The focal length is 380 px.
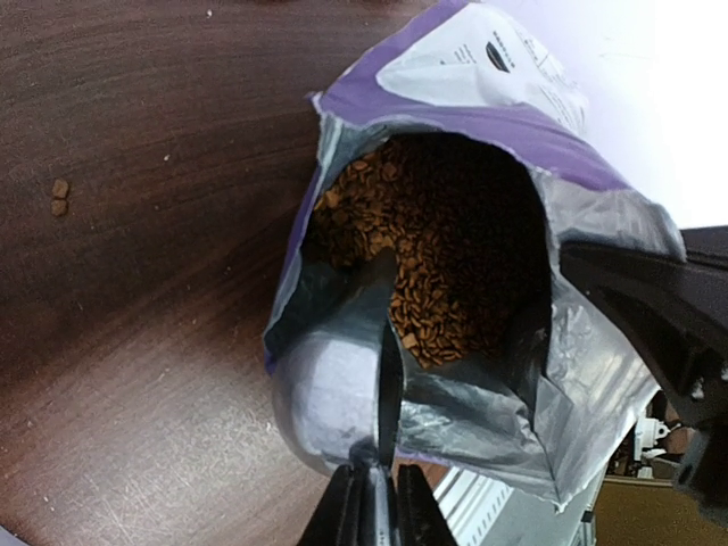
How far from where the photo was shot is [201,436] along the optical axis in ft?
0.585

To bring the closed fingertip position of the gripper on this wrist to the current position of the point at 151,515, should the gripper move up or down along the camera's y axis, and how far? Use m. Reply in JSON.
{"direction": "down", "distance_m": 0.067}

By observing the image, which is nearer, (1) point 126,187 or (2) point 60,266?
(2) point 60,266

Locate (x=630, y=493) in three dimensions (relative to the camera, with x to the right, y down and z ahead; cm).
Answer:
(190.9, 155.2, 212.0)

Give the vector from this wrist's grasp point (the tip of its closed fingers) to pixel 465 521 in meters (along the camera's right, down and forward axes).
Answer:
(0.092, 0.188, 0.238)

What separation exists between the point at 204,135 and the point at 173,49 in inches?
2.46

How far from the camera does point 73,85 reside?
0.139 m

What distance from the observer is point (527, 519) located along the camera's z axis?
0.433m

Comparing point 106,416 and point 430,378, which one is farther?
point 430,378

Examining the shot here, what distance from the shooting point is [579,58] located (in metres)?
0.510

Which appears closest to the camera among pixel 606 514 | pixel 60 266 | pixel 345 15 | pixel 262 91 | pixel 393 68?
pixel 393 68

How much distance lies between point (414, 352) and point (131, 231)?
165 mm

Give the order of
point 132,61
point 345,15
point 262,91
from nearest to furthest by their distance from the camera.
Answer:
point 132,61 → point 262,91 → point 345,15

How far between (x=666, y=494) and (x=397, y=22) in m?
3.165

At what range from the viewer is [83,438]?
0.443ft

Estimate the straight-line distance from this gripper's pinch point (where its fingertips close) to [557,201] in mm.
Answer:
95

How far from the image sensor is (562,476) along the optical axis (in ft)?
0.478

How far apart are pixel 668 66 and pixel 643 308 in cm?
61.4

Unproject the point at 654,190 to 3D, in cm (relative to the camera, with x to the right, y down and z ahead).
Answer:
(48.4, -16.2, 52.7)

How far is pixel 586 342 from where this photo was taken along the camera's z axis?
0.137 m

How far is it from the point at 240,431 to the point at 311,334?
124 mm

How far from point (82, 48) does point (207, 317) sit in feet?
0.561

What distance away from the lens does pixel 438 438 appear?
166 mm

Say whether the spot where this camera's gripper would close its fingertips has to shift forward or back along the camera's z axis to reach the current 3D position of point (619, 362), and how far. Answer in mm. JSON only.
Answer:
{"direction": "forward", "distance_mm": 35}

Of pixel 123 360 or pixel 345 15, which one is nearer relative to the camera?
pixel 123 360

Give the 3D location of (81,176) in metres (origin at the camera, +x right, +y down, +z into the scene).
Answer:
(-0.144, -0.053, 0.145)

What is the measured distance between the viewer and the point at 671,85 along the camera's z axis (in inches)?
16.95
